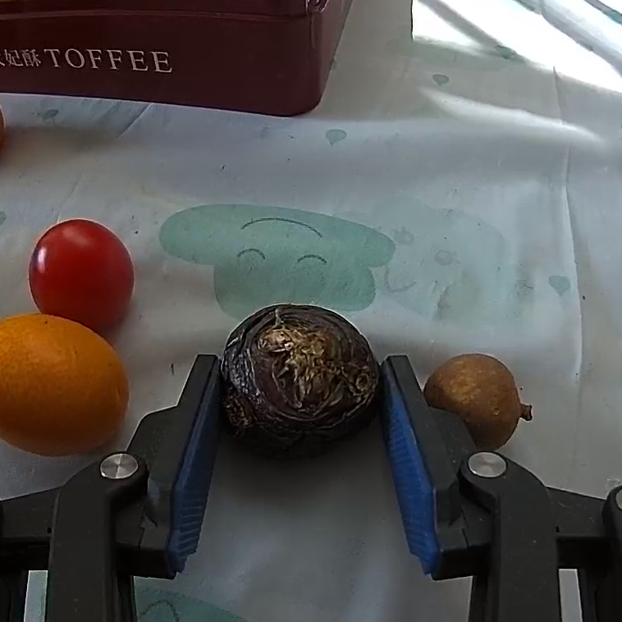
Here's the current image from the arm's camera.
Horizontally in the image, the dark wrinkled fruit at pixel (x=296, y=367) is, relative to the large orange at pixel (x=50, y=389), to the right.
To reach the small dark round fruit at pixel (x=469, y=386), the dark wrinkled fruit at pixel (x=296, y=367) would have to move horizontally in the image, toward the right.
